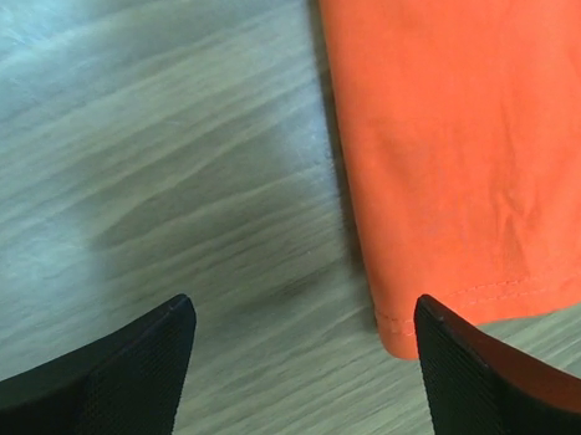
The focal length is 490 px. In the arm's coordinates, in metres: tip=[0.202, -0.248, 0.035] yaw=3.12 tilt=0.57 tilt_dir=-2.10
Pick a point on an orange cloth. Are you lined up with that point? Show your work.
Orange cloth: at (524, 83)
Spot straight below the gripper: (283, 274)
Gap right in the picture ≈ 0.086 m
Gap up in the picture ≈ 0.062 m
Picture right, in the arm's axes = (cos(yaw), sin(yaw)) = (cos(3.12), sin(3.12)) = (-1.000, 0.022)
Picture up, in the arm's axes = (-sin(yaw), cos(yaw)) = (-0.022, -1.000)
Move = gap right × picture right + gap up × picture up = 0.086 × (-1.000, 0.022) + 0.062 × (-0.022, -1.000) = (-0.087, -0.060) m
New position = tip + move = (0.202, -0.248) + (-0.087, -0.060) = (0.115, -0.308) m
Length of the move = √((-0.087)² + (-0.060)²) = 0.106 m
Lined up (within 0.02 m)? 0.106 ≥ 0.02, so no
